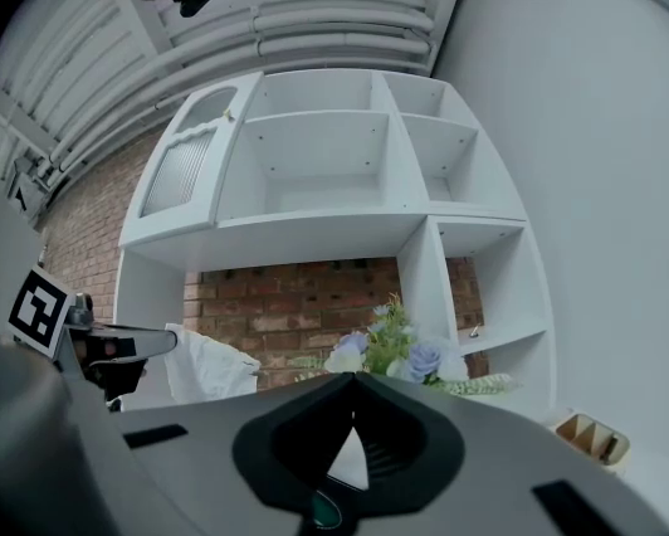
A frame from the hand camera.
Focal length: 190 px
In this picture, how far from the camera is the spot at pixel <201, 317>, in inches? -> 23.1
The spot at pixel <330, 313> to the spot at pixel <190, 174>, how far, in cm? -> 53.0
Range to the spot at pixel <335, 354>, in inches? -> 7.9
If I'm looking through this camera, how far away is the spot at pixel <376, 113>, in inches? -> 16.4
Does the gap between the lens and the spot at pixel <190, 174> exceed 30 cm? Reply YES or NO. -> YES
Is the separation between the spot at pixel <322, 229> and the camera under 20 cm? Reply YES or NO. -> NO
